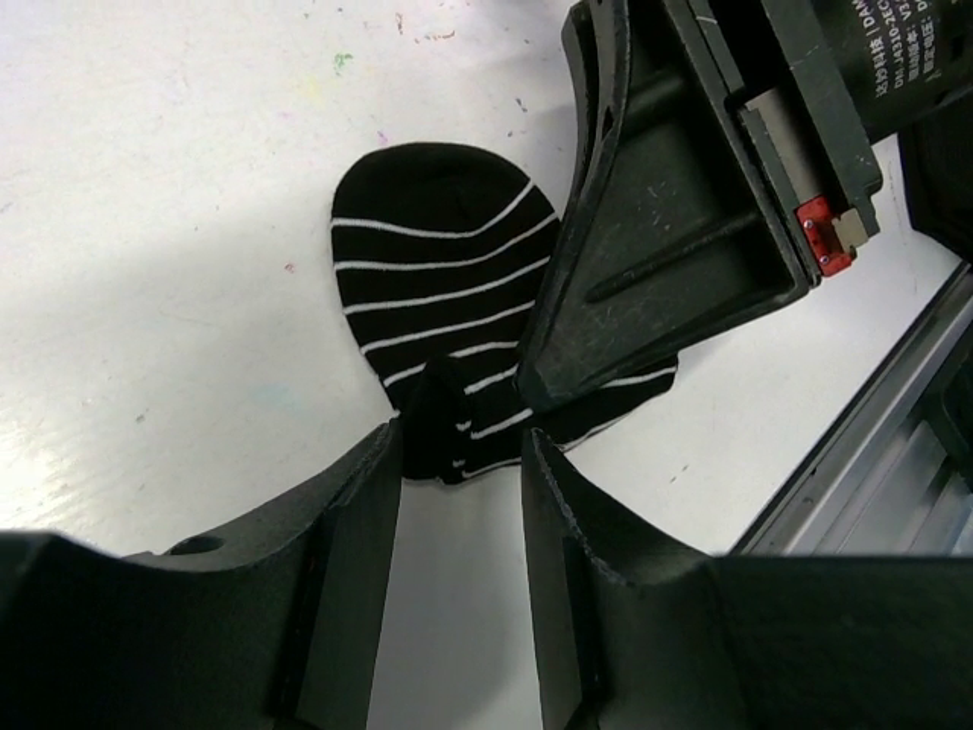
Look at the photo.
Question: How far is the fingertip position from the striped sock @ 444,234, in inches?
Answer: 3.0 in

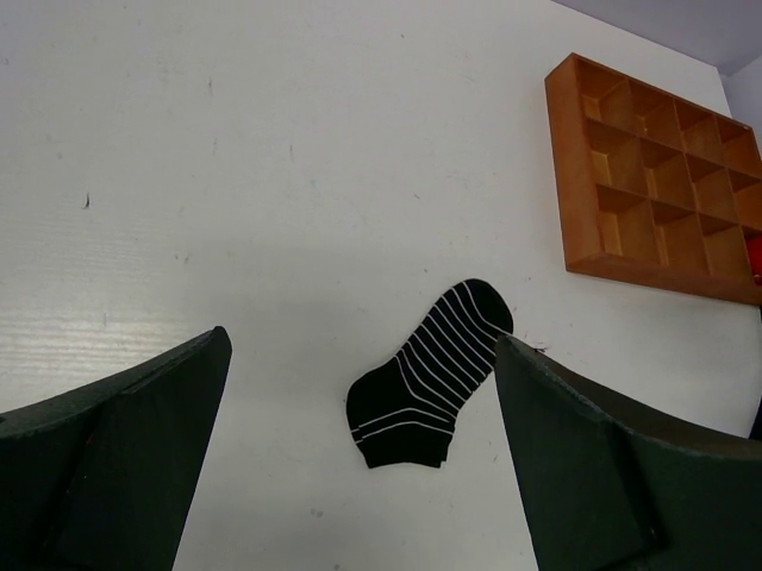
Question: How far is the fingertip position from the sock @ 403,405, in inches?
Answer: 9.9 in

